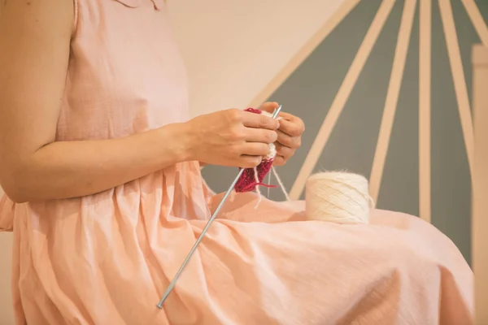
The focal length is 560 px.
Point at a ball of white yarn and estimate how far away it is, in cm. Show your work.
Location: (337, 197)
Edges: (305, 193), (371, 201)
Apparent size = √((371 − 305)² + (201 − 193)²) = 66 px
Physical size ≈ 10.2 cm
Depth = focal length × physical size / apparent size = 560 × 10.2 / 66 = 86.5 cm
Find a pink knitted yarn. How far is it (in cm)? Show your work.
Location: (250, 172)
Edges: (250, 191), (261, 111)
Apparent size = √((261 − 250)² + (191 − 111)²) = 81 px
Physical size ≈ 12.4 cm
Depth = focal length × physical size / apparent size = 560 × 12.4 / 81 = 85.7 cm
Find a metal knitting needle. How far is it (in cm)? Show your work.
Location: (206, 230)
Edges: (159, 308), (281, 106)
Apparent size = √((281 − 159)² + (308 − 106)²) = 236 px
Physical size ≈ 29.3 cm
Depth = focal length × physical size / apparent size = 560 × 29.3 / 236 = 69.5 cm
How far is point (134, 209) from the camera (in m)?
0.770
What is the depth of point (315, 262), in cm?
69.9
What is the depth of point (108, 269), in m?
0.714
